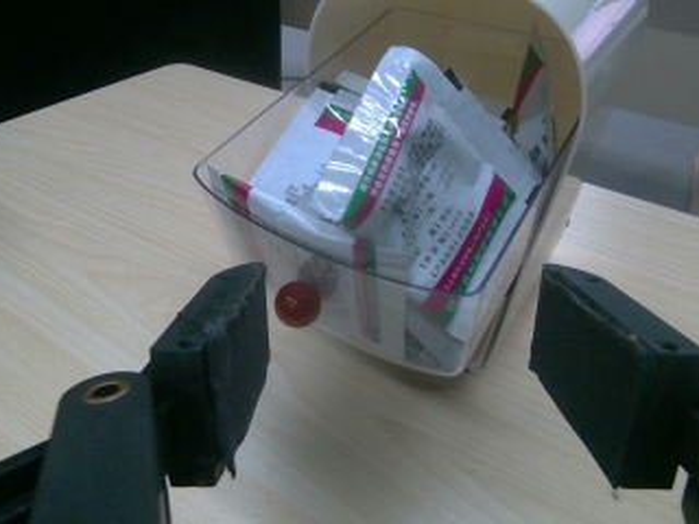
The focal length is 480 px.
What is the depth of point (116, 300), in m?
0.328
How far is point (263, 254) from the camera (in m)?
0.177
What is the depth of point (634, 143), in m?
1.852
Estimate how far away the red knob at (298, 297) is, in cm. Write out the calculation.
Actual size ≈ 1.6 cm
Endpoints: (298, 282), (298, 326)
Size in pixels = 326 - 282 = 44 px
Depth = focal length * actual size / size in pixels = 480 * 1.6 / 44 = 17.5 cm
